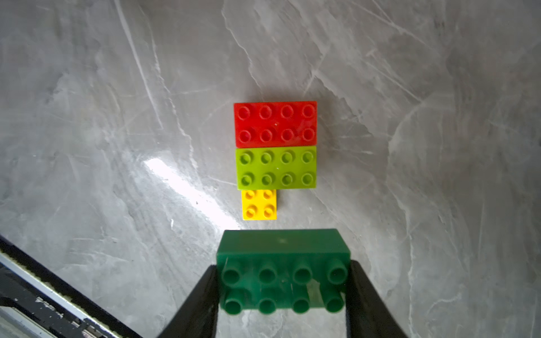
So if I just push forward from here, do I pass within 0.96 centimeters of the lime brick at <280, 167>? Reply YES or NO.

NO.

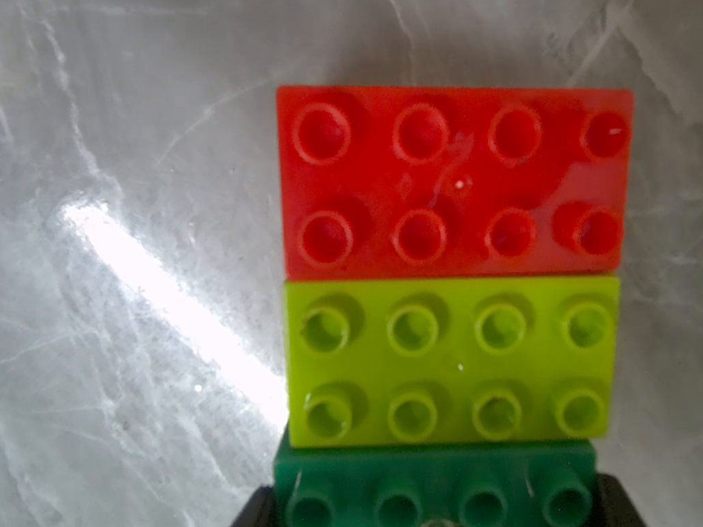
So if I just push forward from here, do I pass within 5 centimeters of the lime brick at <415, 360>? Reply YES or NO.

YES.

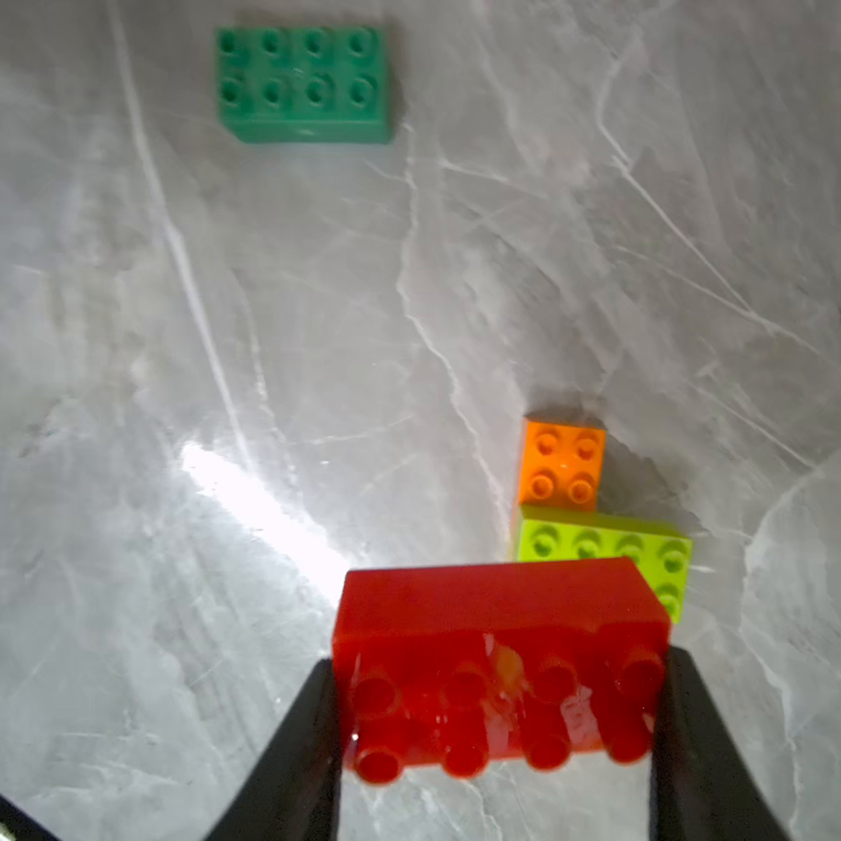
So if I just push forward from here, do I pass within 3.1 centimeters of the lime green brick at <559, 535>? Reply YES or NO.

NO.

